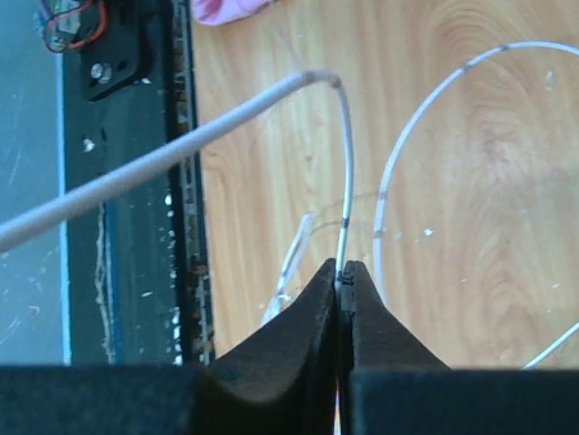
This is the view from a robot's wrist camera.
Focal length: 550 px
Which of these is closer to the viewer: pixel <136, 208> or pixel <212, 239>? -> Pixel <212, 239>
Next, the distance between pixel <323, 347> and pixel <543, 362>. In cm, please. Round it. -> Approximately 13 centimeters
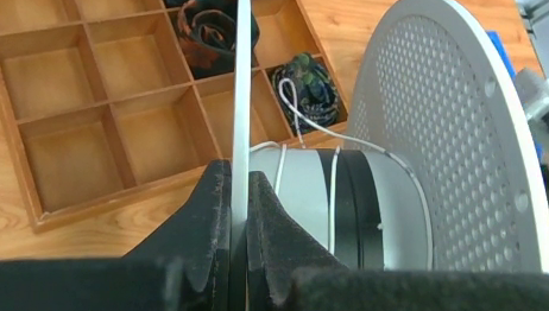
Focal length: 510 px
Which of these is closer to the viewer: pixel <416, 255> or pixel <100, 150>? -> Pixel <416, 255>
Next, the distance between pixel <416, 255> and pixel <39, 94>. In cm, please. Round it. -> Approximately 42 centimeters
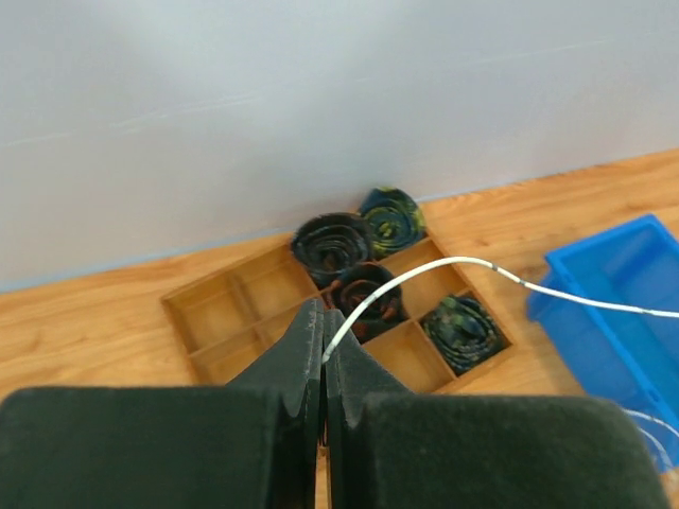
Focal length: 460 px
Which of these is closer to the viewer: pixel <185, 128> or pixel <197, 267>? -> Pixel <185, 128>
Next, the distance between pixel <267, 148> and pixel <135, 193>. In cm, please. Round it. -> Approximately 16 centimeters
